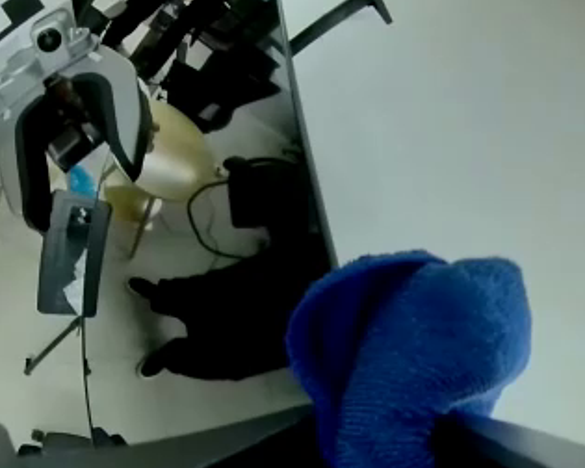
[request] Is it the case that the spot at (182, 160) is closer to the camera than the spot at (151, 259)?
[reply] yes
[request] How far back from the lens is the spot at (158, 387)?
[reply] 1.50 m
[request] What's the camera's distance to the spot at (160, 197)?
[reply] 1.26 m
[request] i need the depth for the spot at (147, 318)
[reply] 1.67 m
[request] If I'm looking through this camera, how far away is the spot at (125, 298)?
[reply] 1.63 m
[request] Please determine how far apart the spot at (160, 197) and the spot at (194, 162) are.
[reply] 0.31 m
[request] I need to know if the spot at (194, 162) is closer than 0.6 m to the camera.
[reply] no
